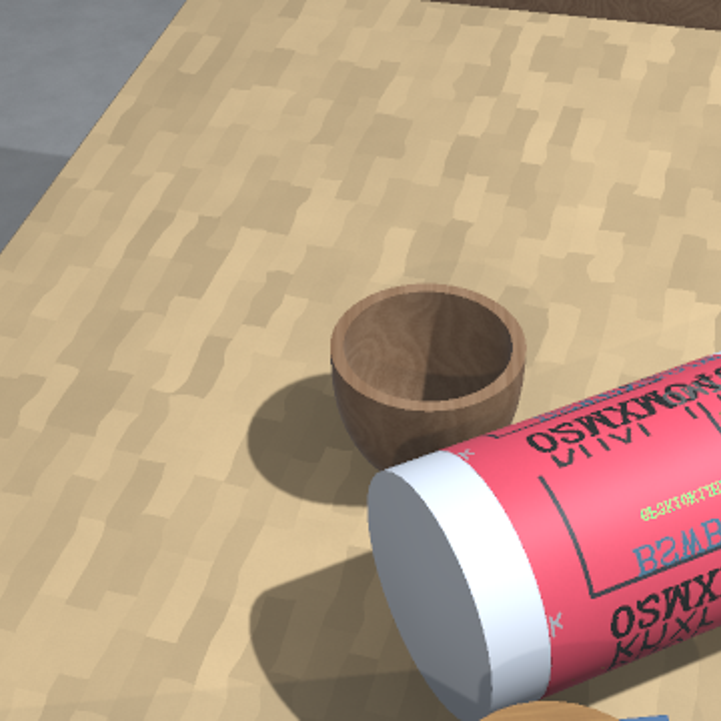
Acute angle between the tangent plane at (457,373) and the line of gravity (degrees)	19
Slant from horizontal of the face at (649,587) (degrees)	66
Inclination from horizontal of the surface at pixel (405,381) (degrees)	66
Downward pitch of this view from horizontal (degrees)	41
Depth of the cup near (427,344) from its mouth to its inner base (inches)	1.5
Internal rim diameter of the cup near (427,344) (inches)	1.8
